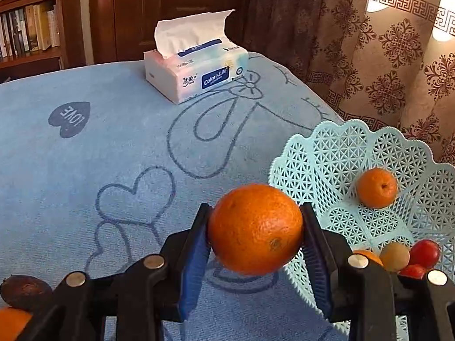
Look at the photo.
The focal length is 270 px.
1. To pick up the orange at 255,229, how wide is it across?
3.6 centimeters
2. Distance of the orange at 255,229 from the lens?
9.3 centimeters
